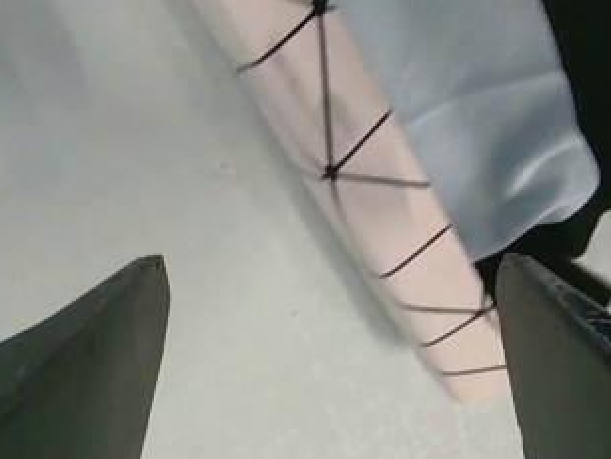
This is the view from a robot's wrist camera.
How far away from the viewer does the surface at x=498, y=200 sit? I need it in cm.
20.6 centimetres
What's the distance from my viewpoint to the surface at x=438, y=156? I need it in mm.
200 millimetres
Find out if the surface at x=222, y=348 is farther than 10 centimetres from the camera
Yes
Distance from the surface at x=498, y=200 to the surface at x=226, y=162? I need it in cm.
7.4 centimetres
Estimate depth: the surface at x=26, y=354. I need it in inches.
3.9 inches
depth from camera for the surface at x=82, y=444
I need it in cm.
10.4 centimetres
